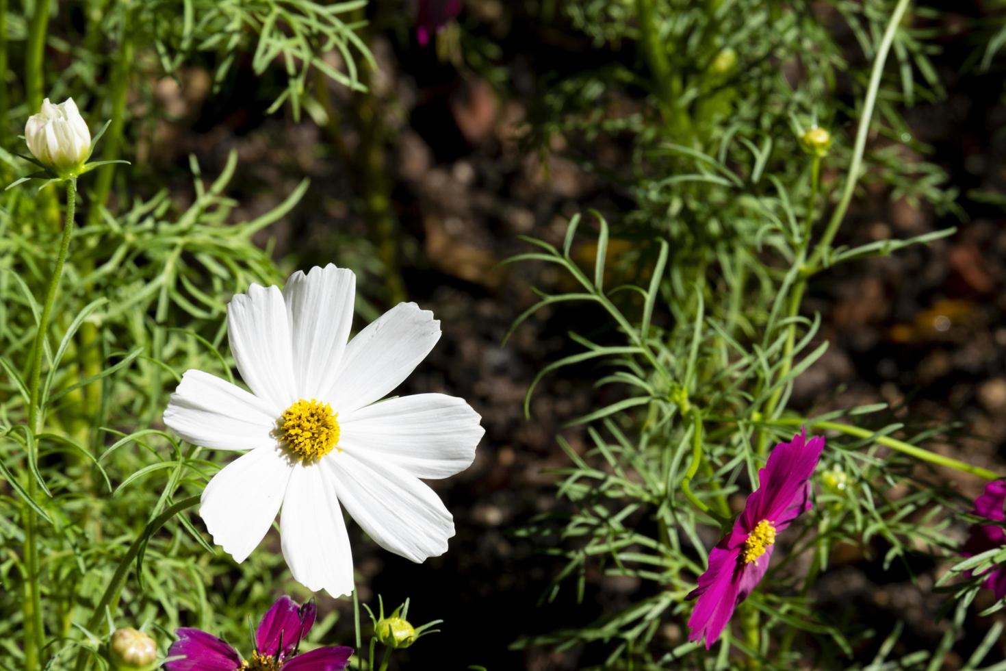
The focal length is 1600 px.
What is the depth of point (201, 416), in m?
0.369
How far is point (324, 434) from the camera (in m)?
0.386
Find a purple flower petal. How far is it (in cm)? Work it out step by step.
Position in the image: (715, 595)
Edges: (706, 648), (731, 534)
Span in pixels = √((731 − 706)² + (648 − 534)²) = 117 px
True span ≈ 2.8 cm
Depth = focal length × true span ÷ span in pixels = 1600 × 2.8 ÷ 117 = 38.3 cm
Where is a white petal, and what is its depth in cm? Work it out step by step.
Position in the image: (415, 433)
Edges: (340, 428), (481, 437)
Span in pixels = √((481 − 340)² + (437 − 428)²) = 141 px
True span ≈ 3.4 cm
Depth = focal length × true span ÷ span in pixels = 1600 × 3.4 ÷ 141 = 38.6 cm
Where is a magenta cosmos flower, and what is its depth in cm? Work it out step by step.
Position in the image: (755, 534)
Edges: (694, 639), (815, 435)
Span in pixels = √((815 − 694)² + (639 − 435)²) = 237 px
True span ≈ 5.7 cm
Depth = focal length × true span ÷ span in pixels = 1600 × 5.7 ÷ 237 = 38.5 cm
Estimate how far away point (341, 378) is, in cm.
39.8
